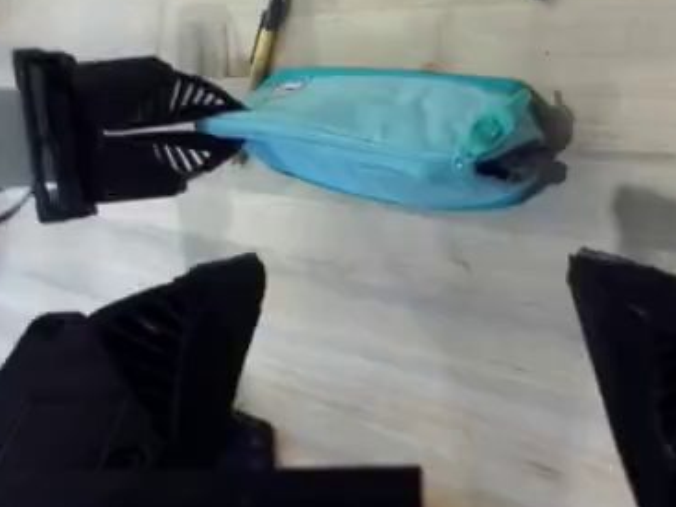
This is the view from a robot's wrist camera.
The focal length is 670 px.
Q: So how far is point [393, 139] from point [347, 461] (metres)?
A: 0.289 metres
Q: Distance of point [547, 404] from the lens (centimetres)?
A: 41.8 centimetres
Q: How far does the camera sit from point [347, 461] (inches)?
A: 21.3 inches
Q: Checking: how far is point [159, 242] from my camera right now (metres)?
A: 0.661 metres
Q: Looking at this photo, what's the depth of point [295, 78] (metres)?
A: 0.469 metres
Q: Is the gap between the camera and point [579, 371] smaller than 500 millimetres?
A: yep
